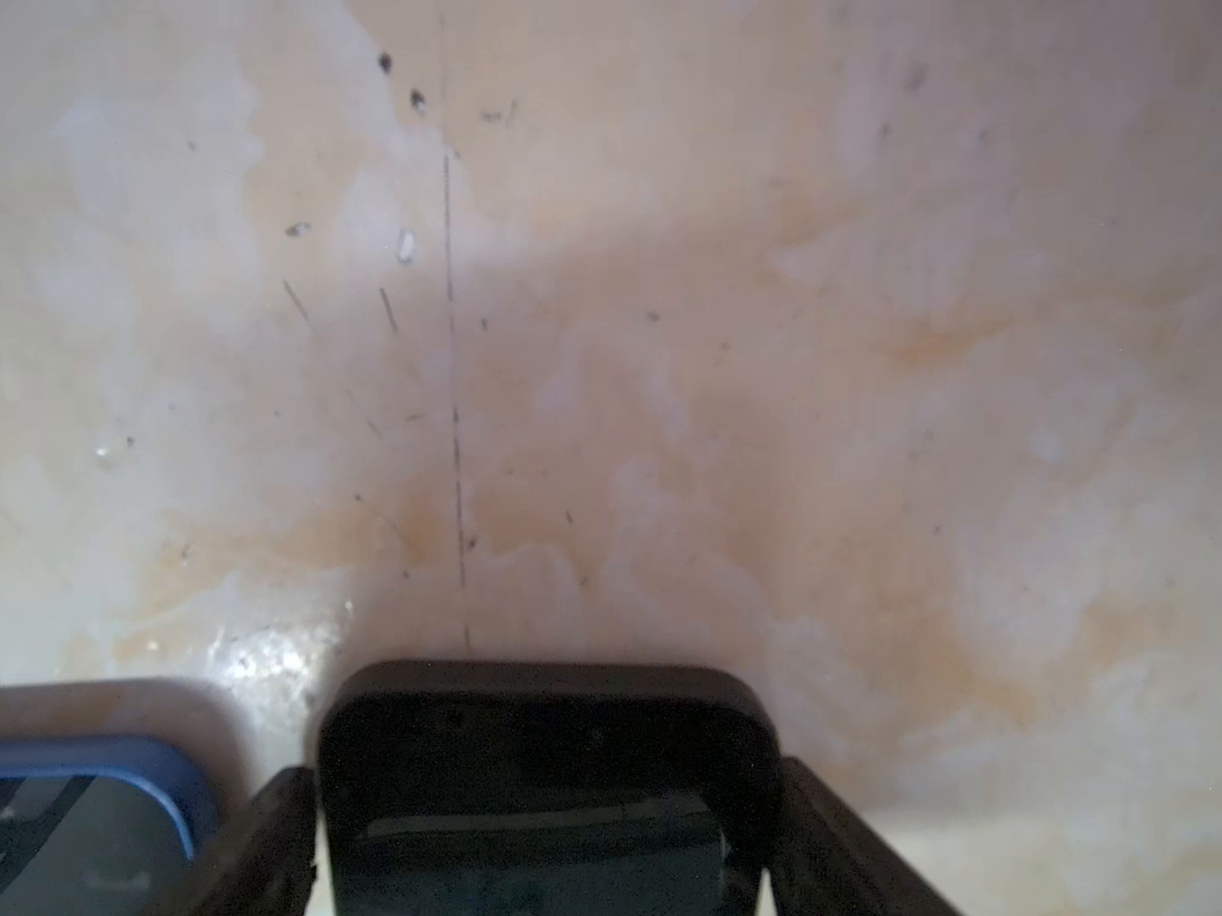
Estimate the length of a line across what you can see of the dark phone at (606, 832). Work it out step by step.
Real size ≈ 7.1 cm
Edge pixels: (327, 832), (773, 832)
Size in the image = 773 - 327 = 446 px
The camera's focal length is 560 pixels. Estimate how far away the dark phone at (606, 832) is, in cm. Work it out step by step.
Depth = focal length × real size / size in the image = 560 × 7.1 / 446 = 8.9 cm
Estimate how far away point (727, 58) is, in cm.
7.3
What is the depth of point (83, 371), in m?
0.08
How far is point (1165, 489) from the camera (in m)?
0.09
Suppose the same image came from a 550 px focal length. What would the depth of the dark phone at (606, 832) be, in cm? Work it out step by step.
Depth = focal length × real size / size in the image = 550 × 7.1 / 446 = 8.8 cm
